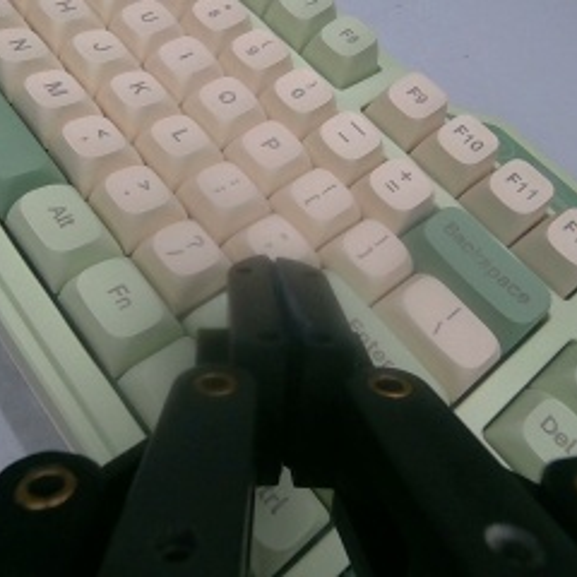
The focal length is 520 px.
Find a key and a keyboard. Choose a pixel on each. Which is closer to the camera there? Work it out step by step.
Key: at (109, 301), depth ~ 10.6 cm
Keyboard: at (131, 143), depth ~ 13.4 cm
Comparison: 10.6 < 13.4
Answer: key
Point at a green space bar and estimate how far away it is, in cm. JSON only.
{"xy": [6, 162], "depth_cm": 11.9}
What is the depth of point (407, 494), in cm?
5.5
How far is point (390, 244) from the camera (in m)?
0.125
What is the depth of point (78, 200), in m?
0.117
